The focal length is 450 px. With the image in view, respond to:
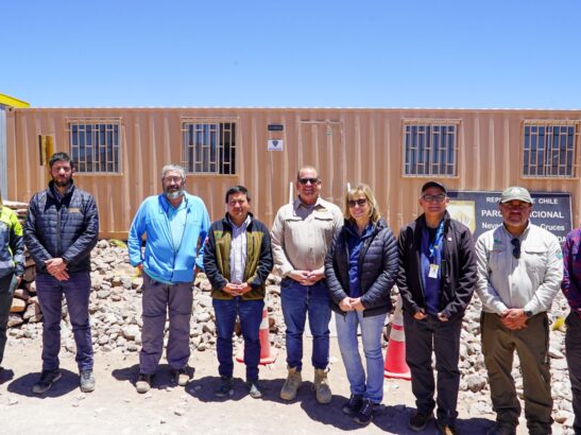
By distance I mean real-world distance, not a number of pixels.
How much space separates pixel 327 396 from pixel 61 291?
2708mm

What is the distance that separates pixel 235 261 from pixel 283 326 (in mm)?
2435

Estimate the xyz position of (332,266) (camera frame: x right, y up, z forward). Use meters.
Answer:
(0.36, -0.42, 3.81)

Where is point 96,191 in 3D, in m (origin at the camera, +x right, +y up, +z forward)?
(-3.98, 0.53, 9.33)

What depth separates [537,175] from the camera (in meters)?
8.93

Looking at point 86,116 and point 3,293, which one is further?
point 86,116

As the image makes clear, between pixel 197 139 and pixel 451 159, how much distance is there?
5144mm

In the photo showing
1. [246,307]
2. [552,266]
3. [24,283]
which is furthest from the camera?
[24,283]

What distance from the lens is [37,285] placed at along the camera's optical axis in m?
4.30

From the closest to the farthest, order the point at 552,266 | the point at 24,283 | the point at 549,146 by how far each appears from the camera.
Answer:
the point at 552,266
the point at 24,283
the point at 549,146

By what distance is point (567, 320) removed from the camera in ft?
11.0

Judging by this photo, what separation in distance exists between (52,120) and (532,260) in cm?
929

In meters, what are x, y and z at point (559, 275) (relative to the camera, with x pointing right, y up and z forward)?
(1.94, -0.42, 3.20)

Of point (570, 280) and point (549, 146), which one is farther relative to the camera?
point (549, 146)

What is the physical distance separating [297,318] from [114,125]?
688 centimetres

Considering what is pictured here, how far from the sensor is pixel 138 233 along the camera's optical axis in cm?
439

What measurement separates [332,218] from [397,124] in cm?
543

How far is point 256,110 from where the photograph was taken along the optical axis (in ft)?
29.2

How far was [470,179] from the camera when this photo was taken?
8932 mm

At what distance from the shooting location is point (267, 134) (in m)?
8.95

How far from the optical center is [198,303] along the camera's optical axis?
21.7 feet

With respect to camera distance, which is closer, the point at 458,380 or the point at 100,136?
the point at 458,380

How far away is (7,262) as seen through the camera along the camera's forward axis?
4262 millimetres
